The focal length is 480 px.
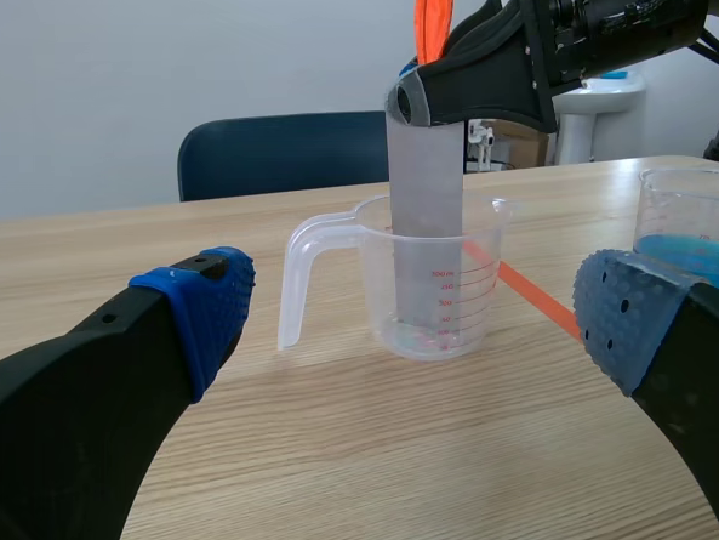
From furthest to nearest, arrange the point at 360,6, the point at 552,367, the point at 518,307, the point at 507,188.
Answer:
1. the point at 360,6
2. the point at 507,188
3. the point at 518,307
4. the point at 552,367

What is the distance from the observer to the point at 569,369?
0.28 meters

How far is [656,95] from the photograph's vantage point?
232.4 cm

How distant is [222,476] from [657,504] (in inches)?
7.53

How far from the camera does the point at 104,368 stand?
2.98 inches

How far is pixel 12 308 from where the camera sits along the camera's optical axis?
1.210ft

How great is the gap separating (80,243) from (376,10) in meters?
1.31

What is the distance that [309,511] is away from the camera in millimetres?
199

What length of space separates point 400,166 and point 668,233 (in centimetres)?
19.6

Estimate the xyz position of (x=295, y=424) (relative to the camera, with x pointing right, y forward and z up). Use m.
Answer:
(-0.033, 0.248, -0.080)

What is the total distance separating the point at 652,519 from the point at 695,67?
278.3 centimetres

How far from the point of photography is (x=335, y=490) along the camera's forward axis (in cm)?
20.9

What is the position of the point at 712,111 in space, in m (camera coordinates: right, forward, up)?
(1.772, 2.344, 0.799)

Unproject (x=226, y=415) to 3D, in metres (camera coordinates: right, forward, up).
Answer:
(-0.071, 0.255, -0.078)

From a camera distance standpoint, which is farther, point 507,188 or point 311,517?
point 507,188

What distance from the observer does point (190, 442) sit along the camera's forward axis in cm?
23.8

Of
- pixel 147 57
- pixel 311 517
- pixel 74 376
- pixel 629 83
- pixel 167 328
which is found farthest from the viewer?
pixel 629 83

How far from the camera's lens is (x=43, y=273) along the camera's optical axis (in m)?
0.43

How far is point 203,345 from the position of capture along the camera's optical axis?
0.341 feet

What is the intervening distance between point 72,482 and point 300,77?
141.2 centimetres

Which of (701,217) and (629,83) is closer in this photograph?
(701,217)

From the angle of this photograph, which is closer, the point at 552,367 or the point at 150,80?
the point at 552,367

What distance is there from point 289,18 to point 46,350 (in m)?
1.39
